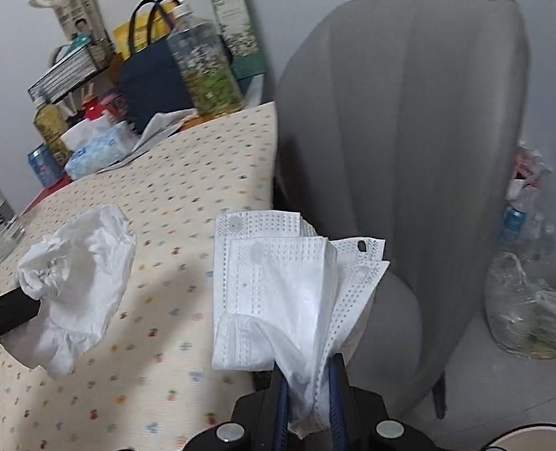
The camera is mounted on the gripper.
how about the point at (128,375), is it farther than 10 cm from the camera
Yes.
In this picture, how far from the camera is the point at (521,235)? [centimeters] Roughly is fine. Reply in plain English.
The point at (521,235) sits about 78 cm away.
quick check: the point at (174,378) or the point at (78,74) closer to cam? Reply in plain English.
The point at (174,378) is nearer.
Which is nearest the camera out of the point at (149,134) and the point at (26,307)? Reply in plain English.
Should be the point at (26,307).
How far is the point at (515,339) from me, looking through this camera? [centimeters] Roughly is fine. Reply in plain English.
74 cm, roughly.
